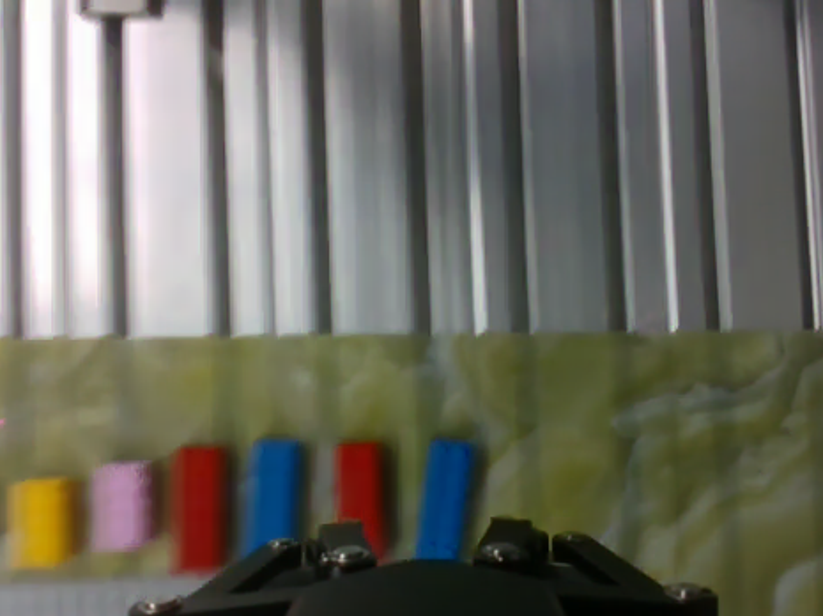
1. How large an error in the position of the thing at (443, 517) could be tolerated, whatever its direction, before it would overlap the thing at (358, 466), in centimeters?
1.2
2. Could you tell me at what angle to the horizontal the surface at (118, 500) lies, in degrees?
1
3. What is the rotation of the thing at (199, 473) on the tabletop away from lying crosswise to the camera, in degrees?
90
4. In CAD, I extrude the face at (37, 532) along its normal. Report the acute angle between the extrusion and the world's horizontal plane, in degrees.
87
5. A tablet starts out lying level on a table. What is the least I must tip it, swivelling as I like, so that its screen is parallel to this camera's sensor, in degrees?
4
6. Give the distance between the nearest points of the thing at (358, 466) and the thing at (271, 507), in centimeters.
1.3
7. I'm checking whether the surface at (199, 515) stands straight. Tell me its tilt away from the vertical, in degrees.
84
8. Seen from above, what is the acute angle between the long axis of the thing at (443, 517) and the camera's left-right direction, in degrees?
84
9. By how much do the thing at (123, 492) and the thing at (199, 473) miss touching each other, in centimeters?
0.9
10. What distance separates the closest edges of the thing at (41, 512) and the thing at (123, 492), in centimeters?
1.0
